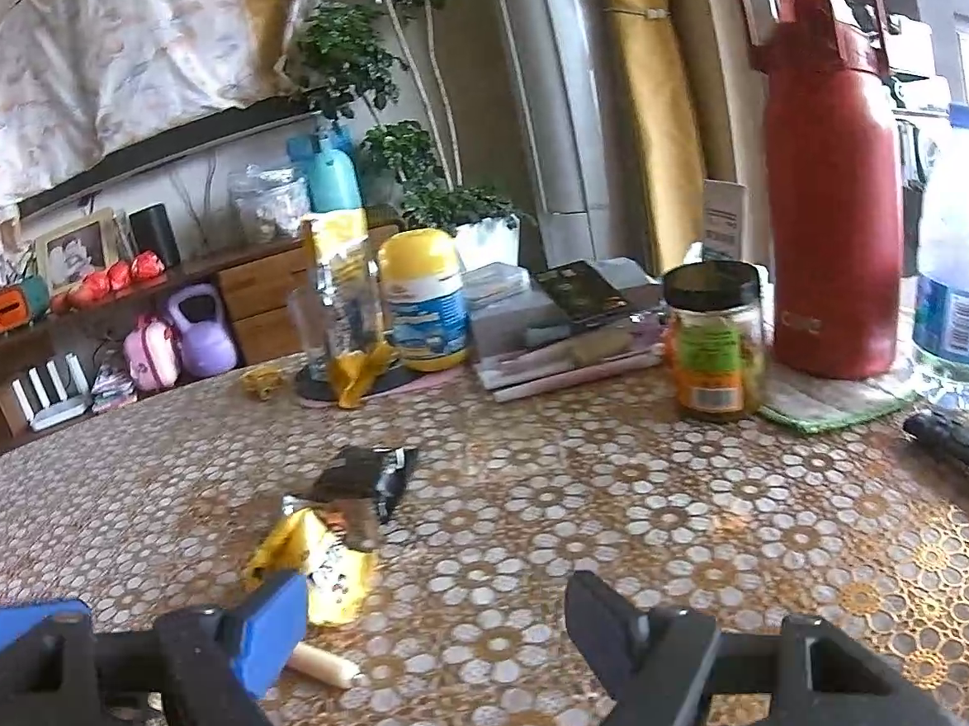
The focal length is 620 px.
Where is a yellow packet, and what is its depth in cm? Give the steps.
Position in the image: (338, 573)
Edge pixels: (265, 540), (365, 597)
Size in pixels = √((365 − 265)² + (597 − 540)²) = 115 px
Real size ≈ 5.1 cm
Distance from the camera = focal length × real size / size in pixels = 620 × 5.1 / 115 = 27.5 cm
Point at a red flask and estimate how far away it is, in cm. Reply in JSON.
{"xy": [829, 126], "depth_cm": 28.0}
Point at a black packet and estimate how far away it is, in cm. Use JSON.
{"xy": [357, 473], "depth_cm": 32.3}
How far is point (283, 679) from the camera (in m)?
0.24
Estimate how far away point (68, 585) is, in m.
0.33
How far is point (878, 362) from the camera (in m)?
0.33
